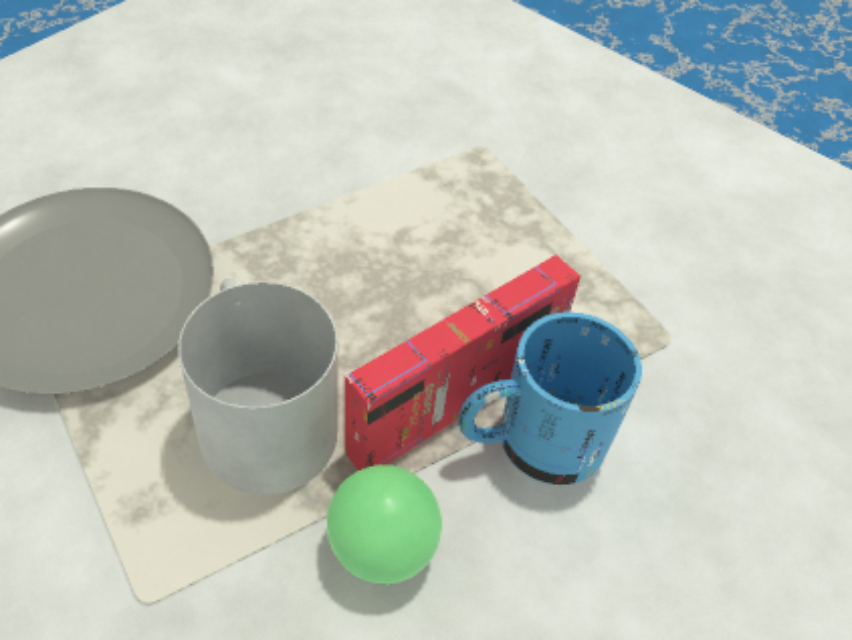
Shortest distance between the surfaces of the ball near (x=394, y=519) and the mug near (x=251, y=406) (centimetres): 2.9 cm
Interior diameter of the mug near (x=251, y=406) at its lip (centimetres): 9.0 cm
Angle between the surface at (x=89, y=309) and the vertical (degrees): 90 deg
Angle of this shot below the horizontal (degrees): 51 deg
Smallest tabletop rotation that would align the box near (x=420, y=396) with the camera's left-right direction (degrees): 38 deg
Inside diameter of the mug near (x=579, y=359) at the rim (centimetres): 6.5 cm
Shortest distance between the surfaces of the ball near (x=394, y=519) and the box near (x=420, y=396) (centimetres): 1.4 cm
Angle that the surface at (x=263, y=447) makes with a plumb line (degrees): 0 deg
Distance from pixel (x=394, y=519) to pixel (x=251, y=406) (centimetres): 10.0 cm
